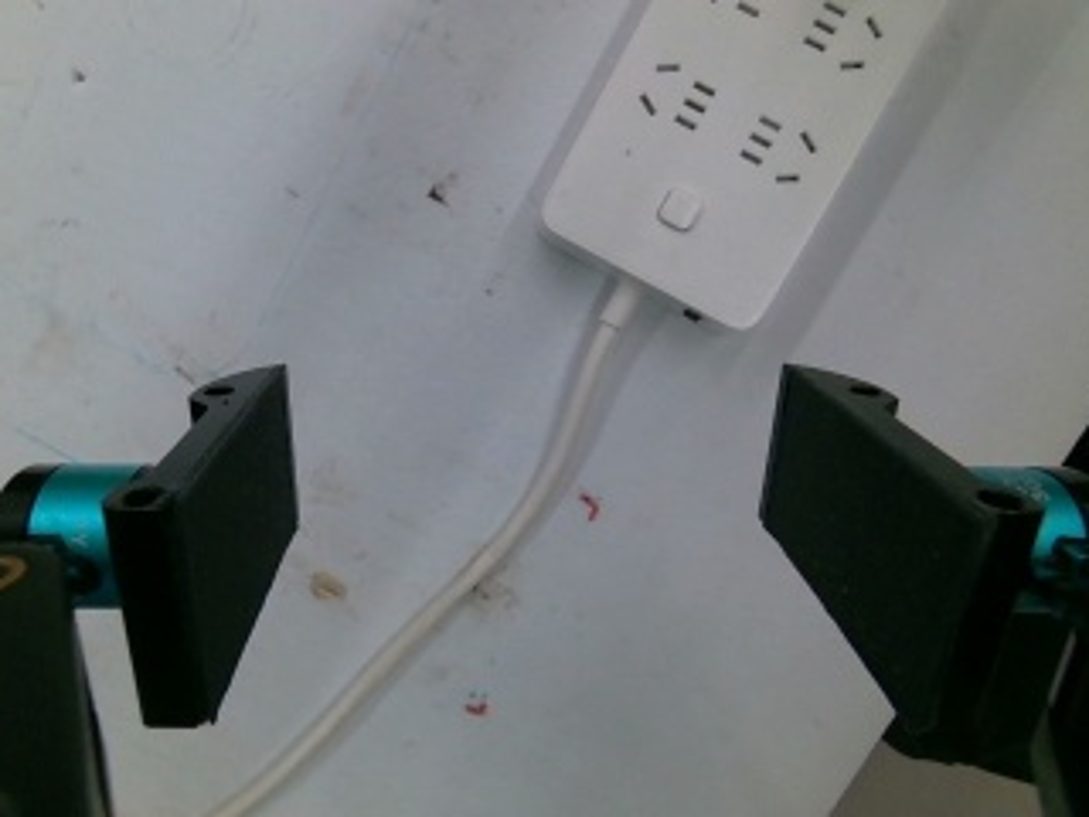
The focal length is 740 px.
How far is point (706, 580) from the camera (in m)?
0.289
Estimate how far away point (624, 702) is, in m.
0.296
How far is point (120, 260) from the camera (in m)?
0.301
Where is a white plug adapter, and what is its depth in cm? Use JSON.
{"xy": [750, 86], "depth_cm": 24.7}
